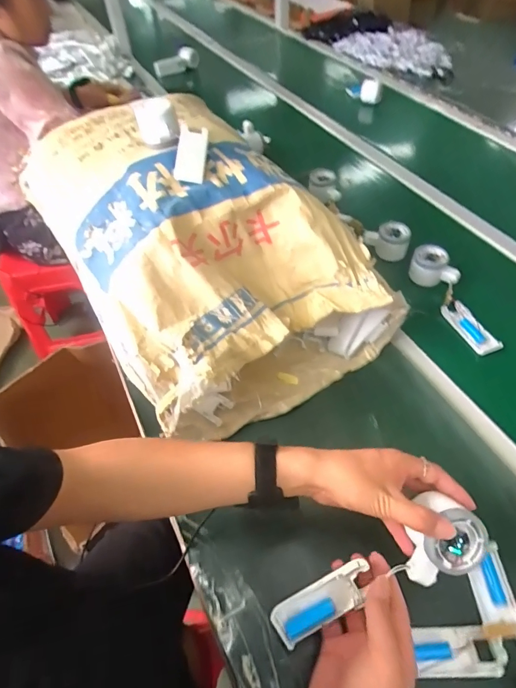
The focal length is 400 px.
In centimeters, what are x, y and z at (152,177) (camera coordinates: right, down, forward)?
(-15.4, -24.4, 58.0)

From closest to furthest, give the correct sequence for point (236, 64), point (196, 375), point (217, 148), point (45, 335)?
point (196, 375)
point (217, 148)
point (45, 335)
point (236, 64)

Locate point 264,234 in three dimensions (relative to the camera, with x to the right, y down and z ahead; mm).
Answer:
(9, -164, 591)

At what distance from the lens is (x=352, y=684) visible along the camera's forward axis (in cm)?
31.5

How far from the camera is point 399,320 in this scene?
62.2cm

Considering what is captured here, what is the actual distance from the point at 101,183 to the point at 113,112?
0.201 meters

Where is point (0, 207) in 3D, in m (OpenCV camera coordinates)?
(-0.766, -0.407, 1.178)

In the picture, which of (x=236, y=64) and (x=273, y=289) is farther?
(x=236, y=64)

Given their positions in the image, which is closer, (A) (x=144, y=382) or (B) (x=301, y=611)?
(B) (x=301, y=611)

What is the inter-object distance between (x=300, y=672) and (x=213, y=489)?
0.213m

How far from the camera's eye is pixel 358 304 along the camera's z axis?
0.567 meters

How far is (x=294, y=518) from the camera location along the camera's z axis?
51.1 centimetres

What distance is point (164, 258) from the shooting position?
1.704 ft

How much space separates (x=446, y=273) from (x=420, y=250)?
0.063 meters

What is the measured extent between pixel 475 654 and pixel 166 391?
1.428 ft

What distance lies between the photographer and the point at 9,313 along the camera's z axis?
2.005 m

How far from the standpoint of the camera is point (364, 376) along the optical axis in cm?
60.7

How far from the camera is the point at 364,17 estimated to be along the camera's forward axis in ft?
5.874

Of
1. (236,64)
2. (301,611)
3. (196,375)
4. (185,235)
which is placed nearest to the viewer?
(301,611)

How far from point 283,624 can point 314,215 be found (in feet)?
1.637

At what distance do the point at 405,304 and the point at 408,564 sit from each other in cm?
36.1

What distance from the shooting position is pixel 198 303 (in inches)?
21.11

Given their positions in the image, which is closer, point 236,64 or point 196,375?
point 196,375
